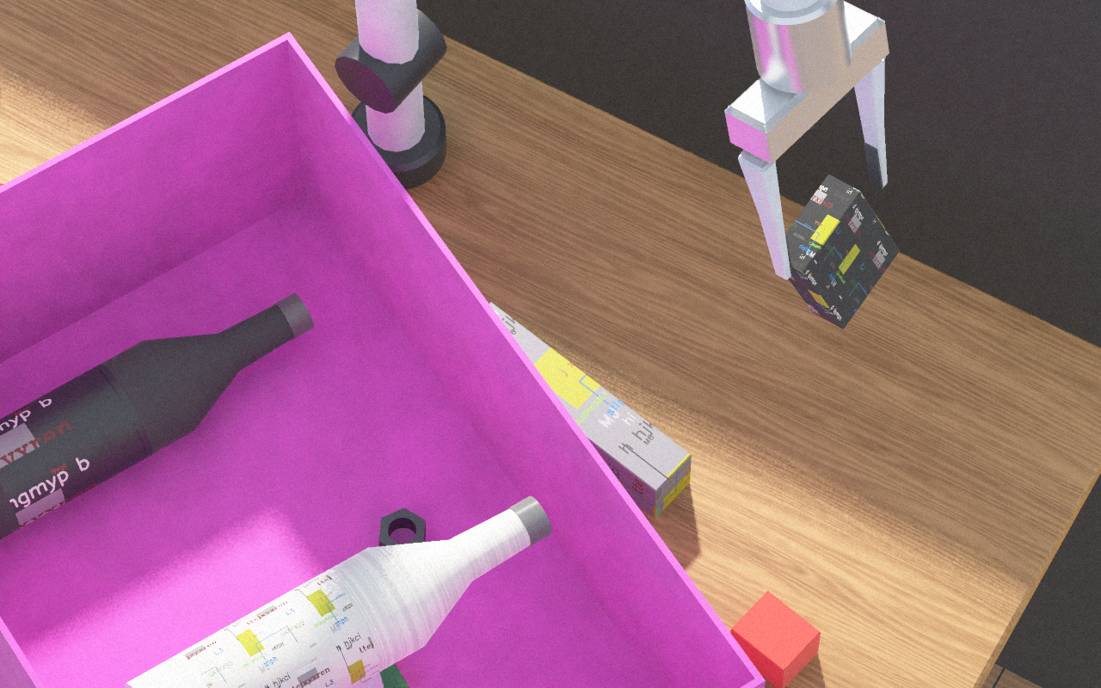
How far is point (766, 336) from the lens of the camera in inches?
113.32

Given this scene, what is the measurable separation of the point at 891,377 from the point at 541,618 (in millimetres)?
326

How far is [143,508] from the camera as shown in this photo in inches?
110.60

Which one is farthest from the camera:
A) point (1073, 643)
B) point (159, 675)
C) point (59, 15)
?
point (1073, 643)

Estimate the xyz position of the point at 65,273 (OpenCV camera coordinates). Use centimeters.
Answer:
(-35.5, -5.1, 282.2)

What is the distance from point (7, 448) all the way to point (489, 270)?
398 mm

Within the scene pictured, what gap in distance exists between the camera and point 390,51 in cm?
279.5

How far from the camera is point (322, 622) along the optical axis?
99.38 inches

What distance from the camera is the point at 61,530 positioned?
2801 millimetres

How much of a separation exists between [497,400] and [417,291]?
0.353ft

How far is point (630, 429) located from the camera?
2.790 m

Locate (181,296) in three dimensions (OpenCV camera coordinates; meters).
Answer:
(-0.277, -0.036, 2.894)

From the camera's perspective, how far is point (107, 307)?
2.890 meters

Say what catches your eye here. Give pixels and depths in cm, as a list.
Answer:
- block (776, 640): 272.0 cm

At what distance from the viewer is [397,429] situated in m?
2.839

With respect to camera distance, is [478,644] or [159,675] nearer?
[159,675]

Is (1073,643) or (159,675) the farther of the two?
(1073,643)

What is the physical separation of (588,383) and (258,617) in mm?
383
